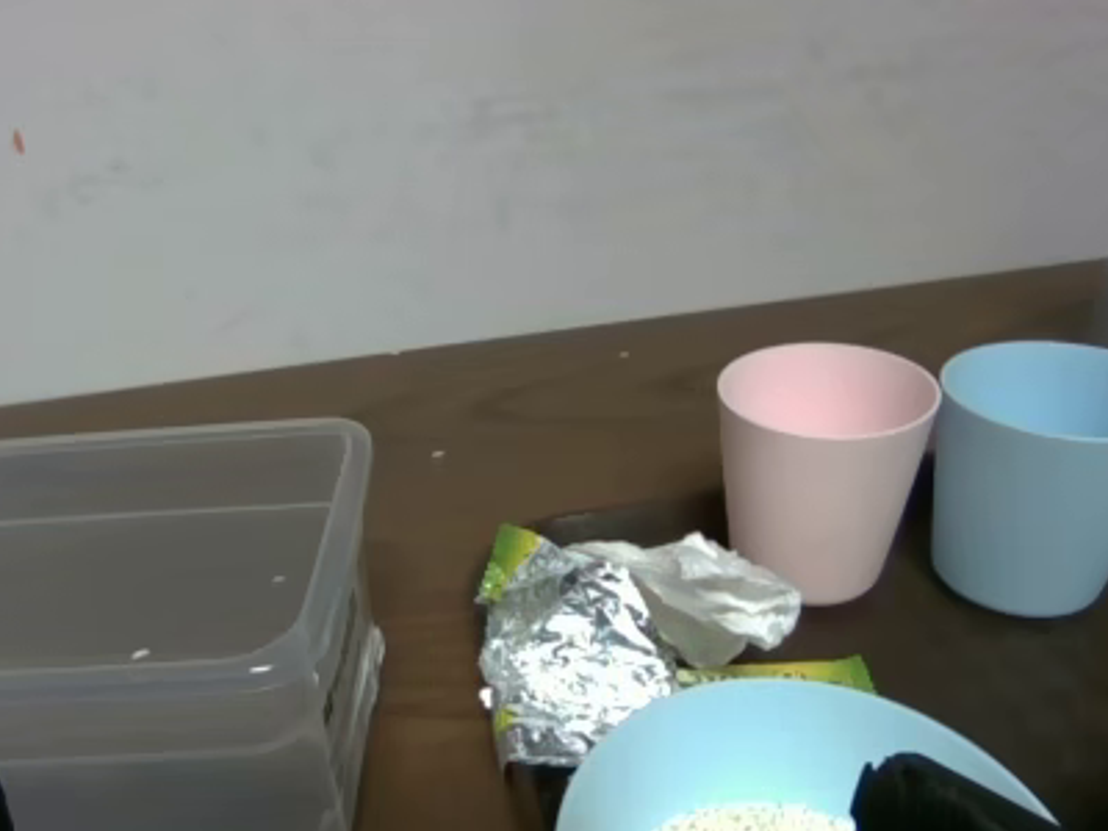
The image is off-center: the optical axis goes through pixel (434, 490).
Q: Using a camera-centered coordinate system with x right, y down, z forward, where is the pale pink cup, in cm?
A: (15.5, -3.3, 35.6)
